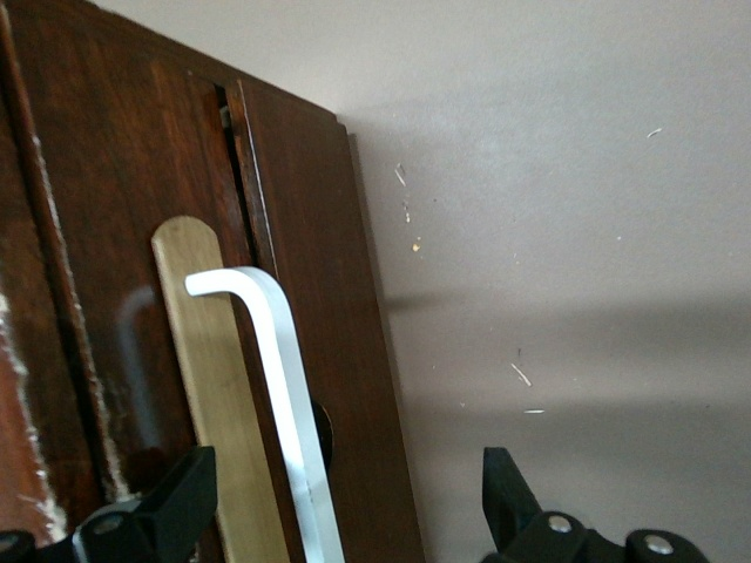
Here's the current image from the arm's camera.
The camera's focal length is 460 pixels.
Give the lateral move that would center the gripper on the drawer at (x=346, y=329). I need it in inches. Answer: Left by 0.3 inches.
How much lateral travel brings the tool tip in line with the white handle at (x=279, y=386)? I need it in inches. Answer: Left by 0.9 inches.
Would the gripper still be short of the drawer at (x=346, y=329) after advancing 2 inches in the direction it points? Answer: Yep.
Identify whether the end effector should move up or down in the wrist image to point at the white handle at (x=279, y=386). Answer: Up.
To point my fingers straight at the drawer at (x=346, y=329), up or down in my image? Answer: Up.
